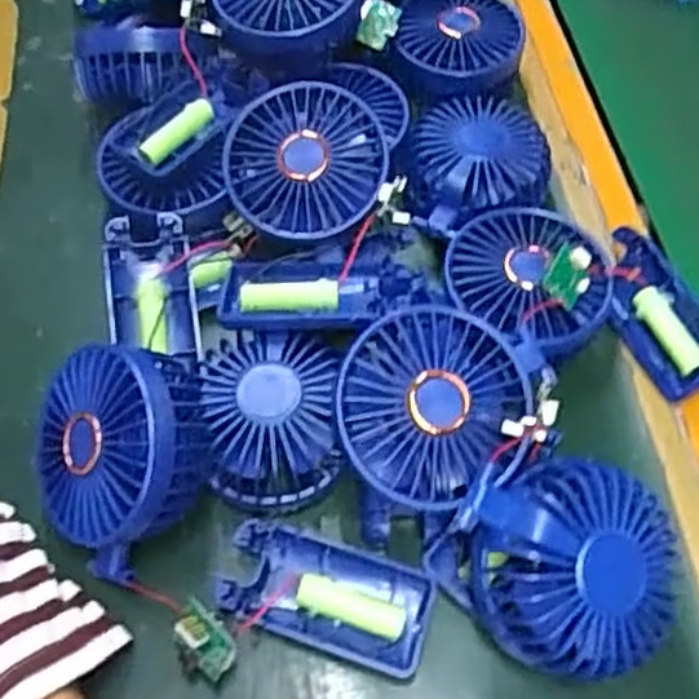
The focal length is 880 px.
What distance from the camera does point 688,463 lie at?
0.45 meters

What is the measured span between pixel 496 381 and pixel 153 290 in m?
0.19

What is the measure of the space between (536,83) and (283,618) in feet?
1.27

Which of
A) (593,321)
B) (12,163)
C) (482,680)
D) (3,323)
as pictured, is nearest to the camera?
(482,680)

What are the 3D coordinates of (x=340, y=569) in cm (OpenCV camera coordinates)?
(-0.4, 9.9, 41.9)

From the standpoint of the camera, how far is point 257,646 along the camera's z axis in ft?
1.32

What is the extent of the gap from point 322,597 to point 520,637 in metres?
0.09

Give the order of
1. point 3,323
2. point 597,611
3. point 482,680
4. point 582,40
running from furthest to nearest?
point 582,40
point 3,323
point 482,680
point 597,611

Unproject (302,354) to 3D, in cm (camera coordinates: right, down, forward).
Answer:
(-2.3, 0.2, 43.4)

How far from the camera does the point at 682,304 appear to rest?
46.0 cm

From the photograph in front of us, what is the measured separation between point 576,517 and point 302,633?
0.431ft

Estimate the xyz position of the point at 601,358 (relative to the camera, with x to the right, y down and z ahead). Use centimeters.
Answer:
(13.8, 0.4, 48.8)

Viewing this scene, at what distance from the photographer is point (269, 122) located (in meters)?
0.47

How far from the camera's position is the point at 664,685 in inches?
15.91

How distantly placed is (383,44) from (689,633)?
37.4 centimetres

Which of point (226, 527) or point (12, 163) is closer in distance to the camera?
point (226, 527)

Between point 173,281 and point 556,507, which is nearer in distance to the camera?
point 556,507

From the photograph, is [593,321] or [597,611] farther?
[593,321]

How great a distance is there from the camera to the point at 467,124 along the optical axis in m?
0.50

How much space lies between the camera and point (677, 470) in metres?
0.45

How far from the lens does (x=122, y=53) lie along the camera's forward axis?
0.50 m

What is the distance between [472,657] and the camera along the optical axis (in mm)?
407

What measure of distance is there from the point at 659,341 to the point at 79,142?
380 millimetres
